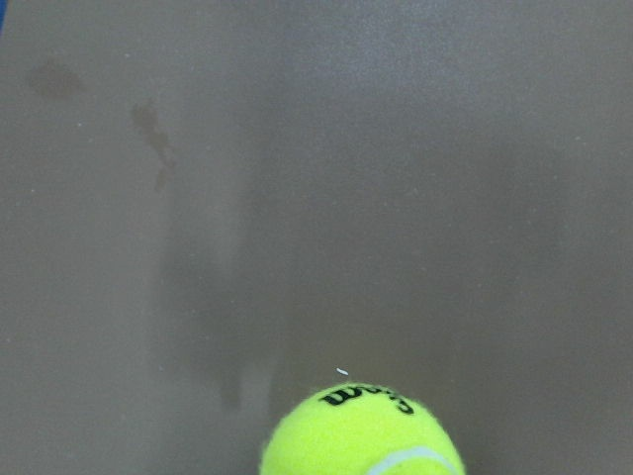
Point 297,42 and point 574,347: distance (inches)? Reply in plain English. 6.9 inches or so.
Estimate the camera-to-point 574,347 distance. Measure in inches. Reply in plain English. Looks like 7.6 inches.
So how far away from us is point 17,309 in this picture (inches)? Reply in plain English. Close to 7.8 inches.
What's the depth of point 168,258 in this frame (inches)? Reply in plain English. Somewhere near 7.7 inches.
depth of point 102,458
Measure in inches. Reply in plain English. Its depth is about 7.8 inches.
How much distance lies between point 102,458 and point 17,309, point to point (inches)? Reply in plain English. They're about 2.9 inches apart.
